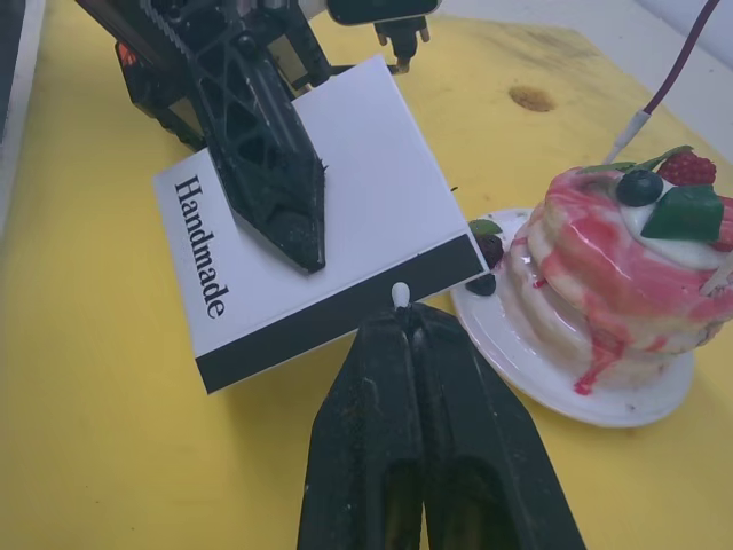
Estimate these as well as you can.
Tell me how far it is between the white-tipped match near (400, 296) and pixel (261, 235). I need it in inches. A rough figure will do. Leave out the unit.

2

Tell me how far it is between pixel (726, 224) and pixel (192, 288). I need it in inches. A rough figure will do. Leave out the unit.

7

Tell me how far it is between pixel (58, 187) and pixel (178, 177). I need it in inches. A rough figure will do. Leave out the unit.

4

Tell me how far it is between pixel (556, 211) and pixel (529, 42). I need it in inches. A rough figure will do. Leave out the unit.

13

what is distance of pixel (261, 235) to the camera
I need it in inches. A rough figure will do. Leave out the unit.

5

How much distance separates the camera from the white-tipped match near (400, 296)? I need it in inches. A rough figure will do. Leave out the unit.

4

